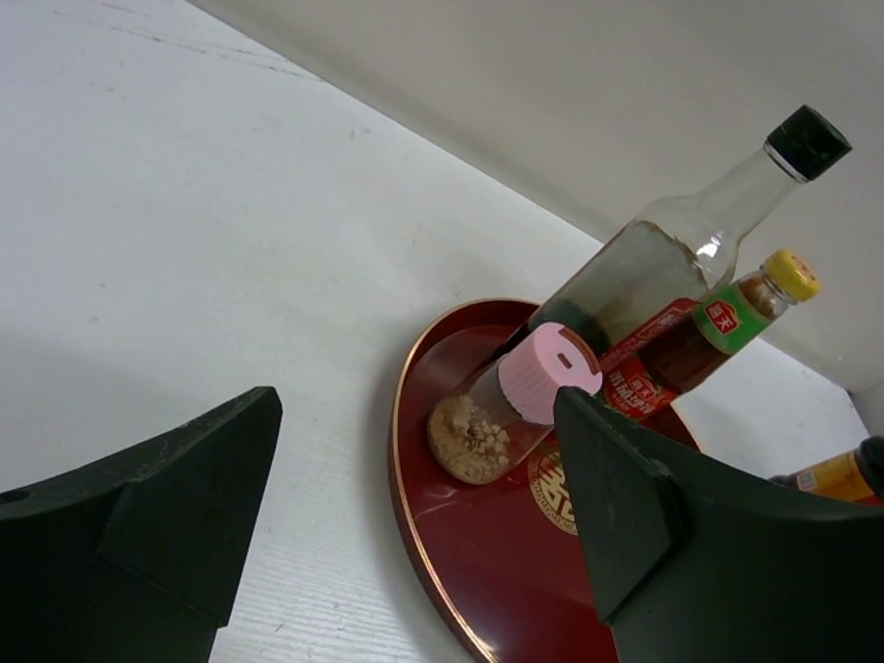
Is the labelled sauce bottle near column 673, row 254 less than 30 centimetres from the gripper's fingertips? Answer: Yes.
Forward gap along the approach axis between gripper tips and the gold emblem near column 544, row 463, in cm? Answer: About 9.5 centimetres.
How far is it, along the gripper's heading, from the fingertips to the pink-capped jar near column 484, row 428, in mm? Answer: About 76 millimetres.
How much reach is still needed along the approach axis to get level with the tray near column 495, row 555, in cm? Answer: About 2.2 centimetres.
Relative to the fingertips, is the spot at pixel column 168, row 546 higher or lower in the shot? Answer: Lower.
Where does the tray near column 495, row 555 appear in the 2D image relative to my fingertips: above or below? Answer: Below.
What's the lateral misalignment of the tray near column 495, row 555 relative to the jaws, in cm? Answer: Right by 4.3 centimetres.
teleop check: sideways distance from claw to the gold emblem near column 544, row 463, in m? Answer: Right by 0.086 metres.
